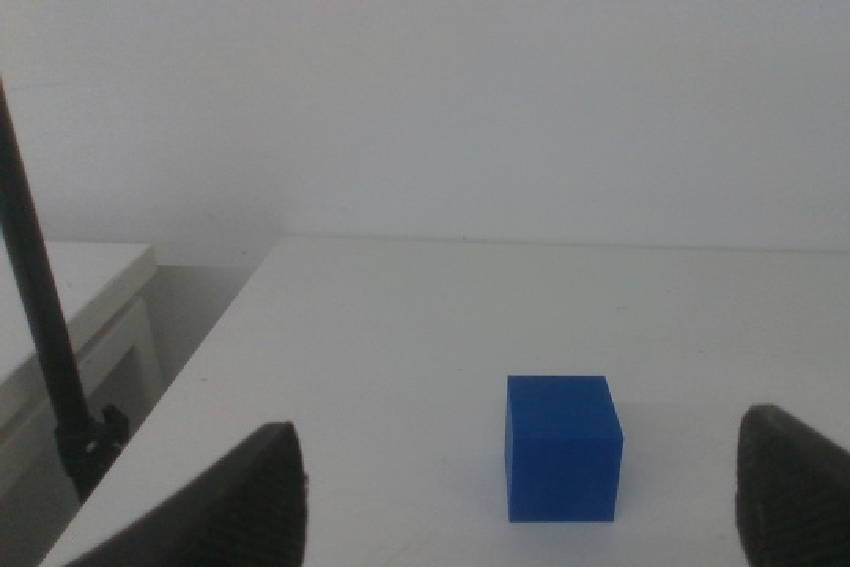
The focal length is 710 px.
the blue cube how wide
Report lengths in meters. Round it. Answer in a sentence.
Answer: A grasp on the blue cube requires a jaw opening of about 0.05 meters.
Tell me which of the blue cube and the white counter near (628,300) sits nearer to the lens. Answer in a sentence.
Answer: In the depth comparison of the blue cube and the white counter, the closer one is the blue cube.
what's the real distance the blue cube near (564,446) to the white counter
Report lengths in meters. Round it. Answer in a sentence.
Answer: A straight line from the blue cube to the white counter would be 0.26 meters long.
